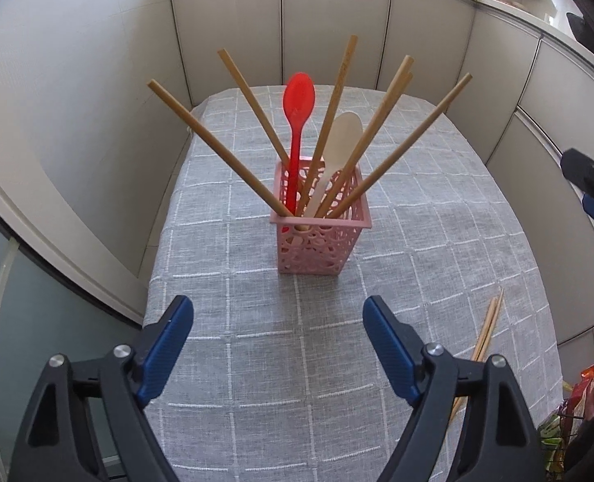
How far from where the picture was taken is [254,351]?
0.717 feet

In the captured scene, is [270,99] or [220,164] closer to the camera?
[220,164]

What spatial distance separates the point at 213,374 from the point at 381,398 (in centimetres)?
16.1

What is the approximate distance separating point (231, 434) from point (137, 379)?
0.183m

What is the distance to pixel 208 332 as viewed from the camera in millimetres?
223

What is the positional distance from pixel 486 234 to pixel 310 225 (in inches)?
12.25

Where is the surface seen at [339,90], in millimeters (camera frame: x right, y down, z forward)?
(38, -126, 184)

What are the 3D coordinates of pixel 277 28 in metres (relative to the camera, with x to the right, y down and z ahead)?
(-0.049, -0.744, 0.647)

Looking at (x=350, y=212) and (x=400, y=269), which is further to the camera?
(x=400, y=269)

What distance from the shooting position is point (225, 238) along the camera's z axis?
0.921 ft

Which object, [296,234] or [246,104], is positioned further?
[246,104]

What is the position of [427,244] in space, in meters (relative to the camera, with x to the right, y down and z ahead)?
(0.170, 0.005, 0.296)

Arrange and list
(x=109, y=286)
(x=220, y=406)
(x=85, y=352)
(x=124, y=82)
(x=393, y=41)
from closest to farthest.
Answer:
(x=220, y=406), (x=85, y=352), (x=109, y=286), (x=124, y=82), (x=393, y=41)

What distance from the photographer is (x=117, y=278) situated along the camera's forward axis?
318mm

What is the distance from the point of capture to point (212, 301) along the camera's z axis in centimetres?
24.0

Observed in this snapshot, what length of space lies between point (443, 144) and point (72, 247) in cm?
64.3

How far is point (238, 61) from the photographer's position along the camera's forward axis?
75.2cm

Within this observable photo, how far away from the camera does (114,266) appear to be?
12.27 inches

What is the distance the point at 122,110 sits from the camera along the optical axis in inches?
17.12

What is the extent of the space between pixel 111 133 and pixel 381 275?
0.593 meters

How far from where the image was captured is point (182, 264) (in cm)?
25.8

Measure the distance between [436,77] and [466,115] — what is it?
20.9 centimetres

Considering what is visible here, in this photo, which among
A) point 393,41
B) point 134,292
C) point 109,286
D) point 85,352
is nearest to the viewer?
point 85,352
